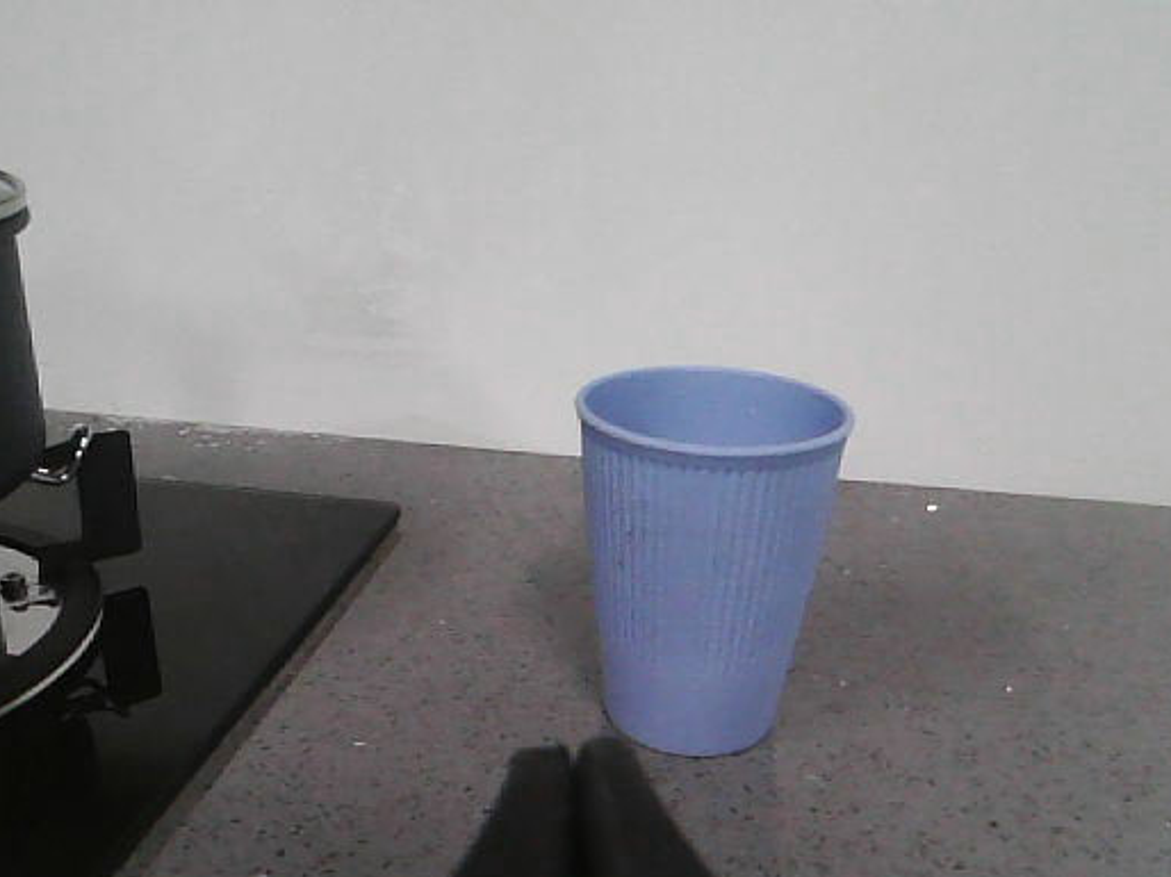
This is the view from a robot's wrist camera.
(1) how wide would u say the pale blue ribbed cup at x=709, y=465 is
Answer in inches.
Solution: I'd say 2.6 in.
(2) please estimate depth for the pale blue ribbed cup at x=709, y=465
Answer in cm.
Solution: It's roughly 29.3 cm from the lens.
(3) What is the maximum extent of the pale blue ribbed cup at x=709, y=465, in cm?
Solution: 12.4 cm or so.
